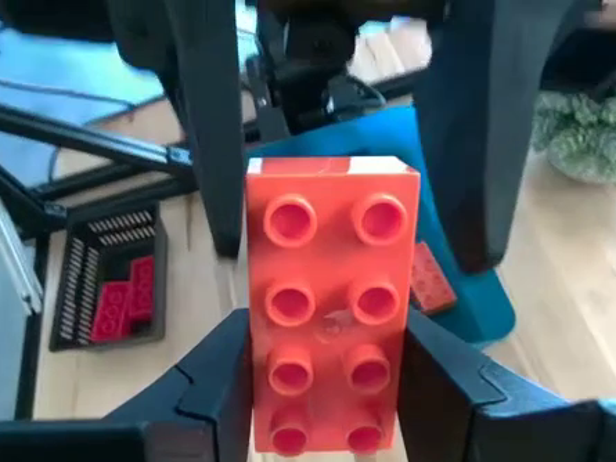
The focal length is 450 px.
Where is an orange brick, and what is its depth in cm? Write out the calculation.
Pixel: (331, 205)
Opposite edges: (251, 306), (406, 306)
Size in pixels = 406 - 251 = 155 px
Actual size ≈ 3.0 cm
Distance from the camera = focal length · actual size / size in pixels = 450 · 3.0 / 155 = 8.7 cm
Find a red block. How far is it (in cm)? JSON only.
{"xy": [110, 320], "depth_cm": 46.5}
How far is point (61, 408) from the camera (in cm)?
45.8
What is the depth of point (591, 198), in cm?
43.8
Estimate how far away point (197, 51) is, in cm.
9.0
